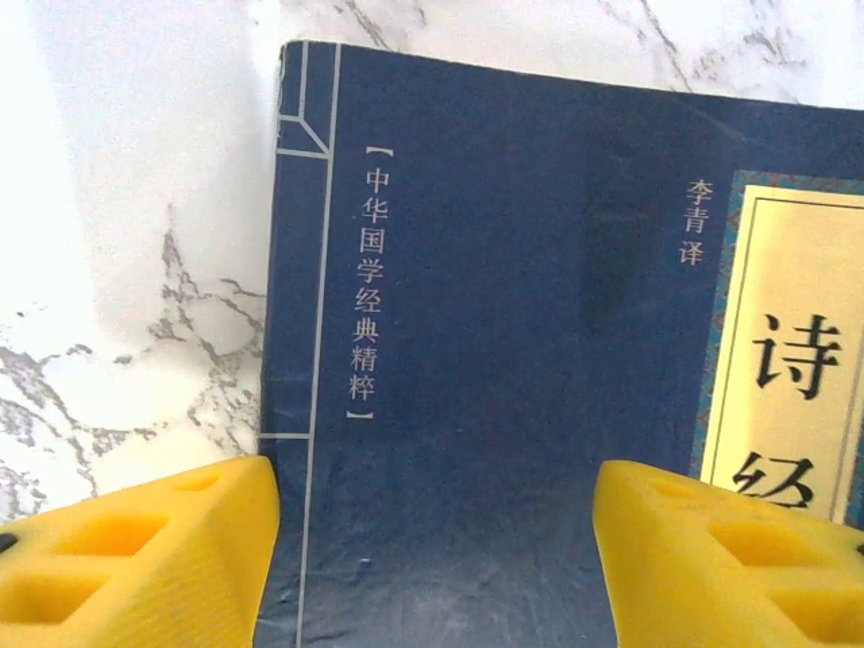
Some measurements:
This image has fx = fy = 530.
Input: Which way is the cover at pixel [537, 277] from the gripper, left or right? Use a full sentence.
Output: With respect to the fingers, the cover at pixel [537, 277] is located on the right.
Input: Along the approach axis only, how far from the fingertips to the cover at pixel [537, 277]? Use a full sentence.
Output: The remaining forward travel before the fingers are even with the cover at pixel [537, 277] is 0.015 m.
Input: How big a vertical shift, in the tool frame, aims the gripper at the cover at pixel [537, 277]? Use a full sentence.
Output: In the gripper's frame, the cover at pixel [537, 277] sits relative to its pointing line, up or down, at 0.035 m up.
